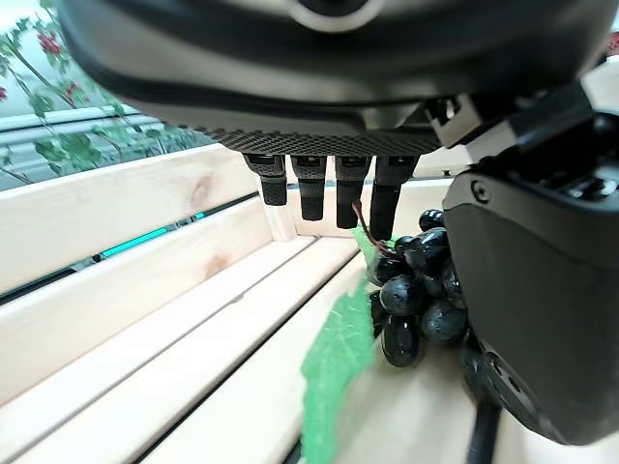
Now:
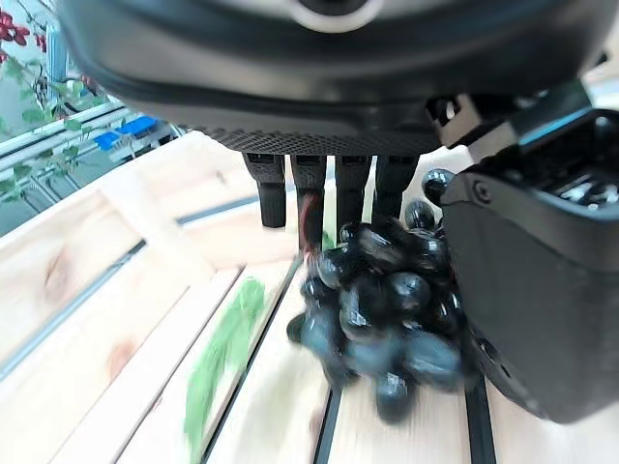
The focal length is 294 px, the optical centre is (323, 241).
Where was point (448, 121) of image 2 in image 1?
on the gripper
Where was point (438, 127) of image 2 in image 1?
on the gripper
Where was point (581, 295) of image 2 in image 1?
on the gripper
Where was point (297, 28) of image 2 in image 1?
on the gripper
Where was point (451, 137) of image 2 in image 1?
on the gripper
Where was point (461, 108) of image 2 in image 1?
on the gripper
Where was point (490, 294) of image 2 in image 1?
on the gripper
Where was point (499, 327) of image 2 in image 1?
on the gripper
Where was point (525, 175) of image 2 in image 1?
on the gripper
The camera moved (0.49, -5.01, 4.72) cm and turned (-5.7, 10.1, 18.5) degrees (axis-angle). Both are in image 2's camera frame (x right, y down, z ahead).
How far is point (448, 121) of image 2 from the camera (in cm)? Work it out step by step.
In image 1: it moves with the camera, so can't triangulate
Estimated depth ≈ 5.9 cm
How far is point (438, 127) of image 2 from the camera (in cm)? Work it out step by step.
In image 1: it moves with the camera, so can't triangulate
Estimated depth ≈ 6.2 cm
